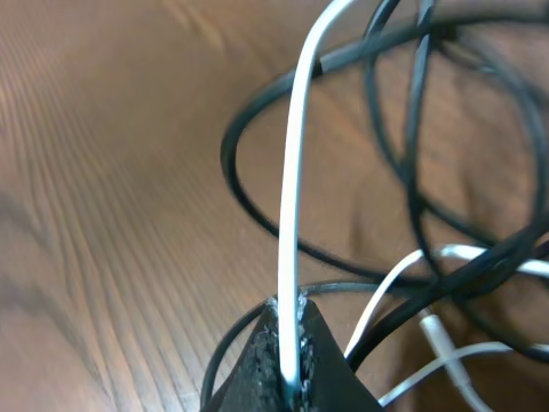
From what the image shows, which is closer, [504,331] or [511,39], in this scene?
[504,331]

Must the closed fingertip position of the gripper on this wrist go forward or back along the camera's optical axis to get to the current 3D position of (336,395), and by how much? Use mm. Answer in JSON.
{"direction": "back", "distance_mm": 38}

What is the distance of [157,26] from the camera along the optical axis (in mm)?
348

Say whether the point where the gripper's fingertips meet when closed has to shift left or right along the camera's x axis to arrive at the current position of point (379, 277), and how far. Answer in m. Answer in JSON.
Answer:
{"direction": "right", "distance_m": 0.047}

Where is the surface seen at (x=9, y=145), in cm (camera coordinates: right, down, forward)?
(-21.7, -4.9, 30.5)

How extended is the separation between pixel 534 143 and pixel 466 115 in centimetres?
3.8

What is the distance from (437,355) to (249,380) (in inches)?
4.56

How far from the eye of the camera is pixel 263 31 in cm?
30.1

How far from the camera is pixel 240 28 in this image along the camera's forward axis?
1.020 feet

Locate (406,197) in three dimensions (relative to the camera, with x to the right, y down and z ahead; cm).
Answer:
(6.8, -0.5, 19.0)

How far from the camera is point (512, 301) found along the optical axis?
0.501ft

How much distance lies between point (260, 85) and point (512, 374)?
0.22 meters

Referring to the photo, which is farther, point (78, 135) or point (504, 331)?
point (78, 135)

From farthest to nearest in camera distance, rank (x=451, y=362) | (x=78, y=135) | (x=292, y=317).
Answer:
(x=78, y=135) → (x=451, y=362) → (x=292, y=317)

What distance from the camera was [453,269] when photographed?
0.544 feet

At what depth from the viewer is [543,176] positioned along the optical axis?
0.583 ft

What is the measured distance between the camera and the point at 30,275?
226mm

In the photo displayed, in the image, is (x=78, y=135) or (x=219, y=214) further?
(x=78, y=135)

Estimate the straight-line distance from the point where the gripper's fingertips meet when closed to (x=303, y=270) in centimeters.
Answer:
9.0

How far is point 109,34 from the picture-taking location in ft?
1.19

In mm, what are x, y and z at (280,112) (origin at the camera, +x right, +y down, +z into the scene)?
(4, -62, 246)

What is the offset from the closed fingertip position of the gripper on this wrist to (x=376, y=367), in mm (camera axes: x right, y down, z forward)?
(41, 33, 58)

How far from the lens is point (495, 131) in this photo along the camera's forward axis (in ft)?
0.65

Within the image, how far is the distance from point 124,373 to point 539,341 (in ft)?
0.60

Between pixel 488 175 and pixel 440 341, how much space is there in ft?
0.29

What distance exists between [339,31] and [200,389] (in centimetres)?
25.4

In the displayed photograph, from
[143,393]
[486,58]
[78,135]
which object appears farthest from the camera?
[78,135]
